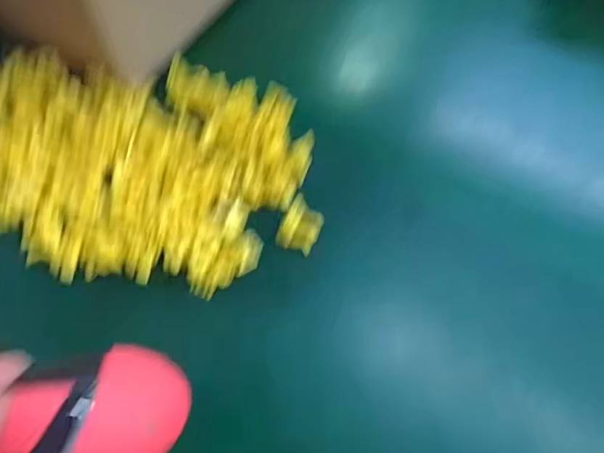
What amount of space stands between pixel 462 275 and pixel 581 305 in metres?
0.273

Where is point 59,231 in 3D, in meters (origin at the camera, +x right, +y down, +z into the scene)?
(-0.200, 0.004, 0.392)

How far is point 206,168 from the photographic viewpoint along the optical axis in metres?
0.414

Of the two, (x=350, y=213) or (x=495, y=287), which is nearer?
(x=495, y=287)

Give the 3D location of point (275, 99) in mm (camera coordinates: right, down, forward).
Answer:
(-24, -116, 436)

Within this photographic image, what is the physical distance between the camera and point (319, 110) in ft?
3.467

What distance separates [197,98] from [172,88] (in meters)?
0.025

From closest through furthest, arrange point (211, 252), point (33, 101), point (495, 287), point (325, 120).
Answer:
point (211, 252) → point (33, 101) → point (495, 287) → point (325, 120)

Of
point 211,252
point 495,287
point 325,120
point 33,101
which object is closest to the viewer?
point 211,252

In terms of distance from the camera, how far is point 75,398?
20.8 centimetres

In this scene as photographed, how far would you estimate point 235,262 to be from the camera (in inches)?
15.15

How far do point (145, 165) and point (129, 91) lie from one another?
0.286 ft

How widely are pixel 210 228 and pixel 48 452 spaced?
0.709ft

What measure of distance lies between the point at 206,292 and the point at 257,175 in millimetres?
110

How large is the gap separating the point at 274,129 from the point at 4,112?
240 mm

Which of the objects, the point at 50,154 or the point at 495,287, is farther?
the point at 495,287

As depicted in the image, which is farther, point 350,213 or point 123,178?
point 350,213

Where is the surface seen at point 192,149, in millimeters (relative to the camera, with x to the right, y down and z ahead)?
(-97, -68, 421)

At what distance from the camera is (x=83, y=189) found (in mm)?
402

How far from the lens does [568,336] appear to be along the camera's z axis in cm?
67.5

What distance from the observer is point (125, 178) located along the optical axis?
0.406 metres

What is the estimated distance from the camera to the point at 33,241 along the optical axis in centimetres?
38.9

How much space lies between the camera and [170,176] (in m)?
0.411
